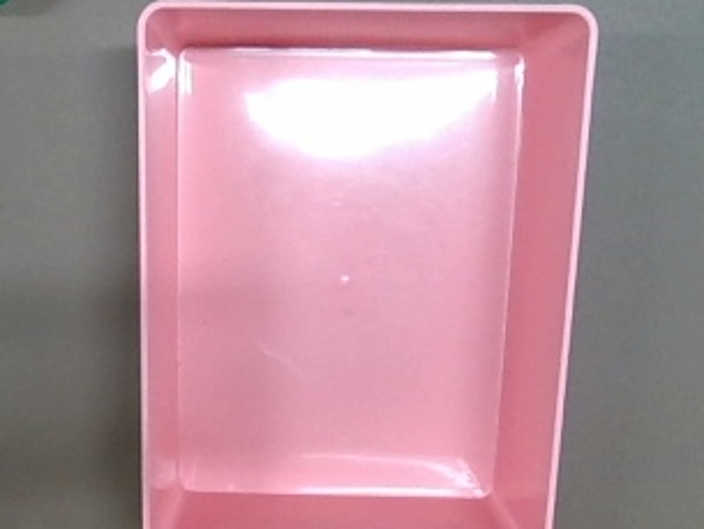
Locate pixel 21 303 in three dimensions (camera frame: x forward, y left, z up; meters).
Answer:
(0.585, 0.223, -0.026)

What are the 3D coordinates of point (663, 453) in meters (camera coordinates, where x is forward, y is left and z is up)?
(0.634, -0.214, -0.132)

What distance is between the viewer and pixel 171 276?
1.866ft

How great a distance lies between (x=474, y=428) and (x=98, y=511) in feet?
0.888

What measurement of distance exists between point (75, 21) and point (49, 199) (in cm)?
11.4

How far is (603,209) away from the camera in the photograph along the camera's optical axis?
609 mm

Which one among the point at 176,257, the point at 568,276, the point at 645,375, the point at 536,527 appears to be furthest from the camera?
the point at 645,375

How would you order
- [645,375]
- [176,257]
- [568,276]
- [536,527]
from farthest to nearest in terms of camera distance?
[645,375], [176,257], [536,527], [568,276]

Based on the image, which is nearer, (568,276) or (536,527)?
(568,276)

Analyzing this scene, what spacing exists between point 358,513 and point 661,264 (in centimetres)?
25.8

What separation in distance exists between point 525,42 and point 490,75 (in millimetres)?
30

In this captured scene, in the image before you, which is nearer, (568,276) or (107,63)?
(568,276)

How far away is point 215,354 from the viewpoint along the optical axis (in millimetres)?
601

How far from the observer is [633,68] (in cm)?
59.9

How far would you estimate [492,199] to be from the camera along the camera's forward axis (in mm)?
601

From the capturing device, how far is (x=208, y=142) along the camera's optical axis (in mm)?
582

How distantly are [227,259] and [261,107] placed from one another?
101 mm

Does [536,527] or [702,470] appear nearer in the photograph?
[536,527]

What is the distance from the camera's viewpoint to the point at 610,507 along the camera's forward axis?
636mm

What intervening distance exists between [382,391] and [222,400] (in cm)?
10.9

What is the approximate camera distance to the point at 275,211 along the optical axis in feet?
1.939

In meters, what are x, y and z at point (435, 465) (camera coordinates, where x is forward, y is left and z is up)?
(0.621, -0.057, -0.140)

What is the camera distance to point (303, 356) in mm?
605
